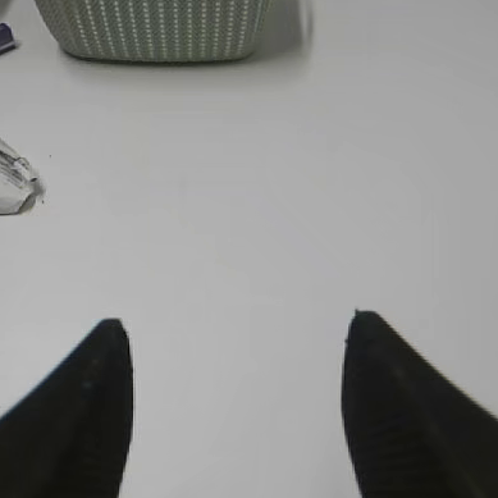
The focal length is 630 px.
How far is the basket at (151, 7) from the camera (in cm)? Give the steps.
Real size ≈ 18.1 cm
Edges: (39, 6), (270, 6)
Size in the image = 270 − 39 = 231 px
Distance = focal length × real size ÷ size in the image = 630 × 18.1 ÷ 231 = 49.4 cm
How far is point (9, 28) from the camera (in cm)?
52.7
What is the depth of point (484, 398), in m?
0.361
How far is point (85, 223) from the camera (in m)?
0.427
